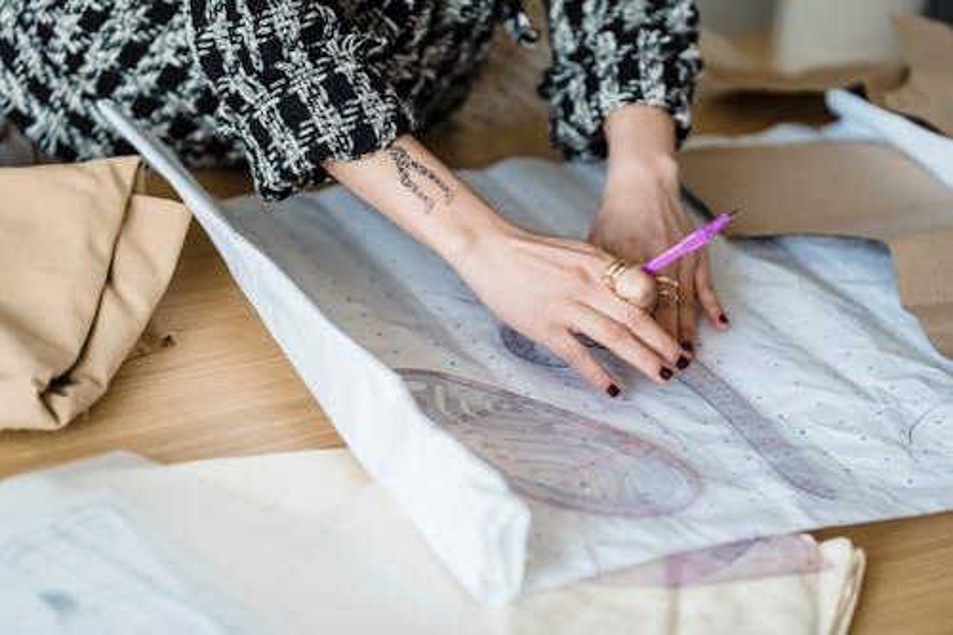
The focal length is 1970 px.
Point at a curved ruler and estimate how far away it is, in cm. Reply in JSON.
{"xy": [729, 410], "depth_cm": 137.8}
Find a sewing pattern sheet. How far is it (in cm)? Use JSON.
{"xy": [645, 447], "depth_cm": 132.7}
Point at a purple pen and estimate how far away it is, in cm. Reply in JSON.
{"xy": [689, 245], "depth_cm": 143.6}
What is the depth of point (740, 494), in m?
1.290
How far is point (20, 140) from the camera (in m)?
1.624
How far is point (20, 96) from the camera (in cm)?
163.1
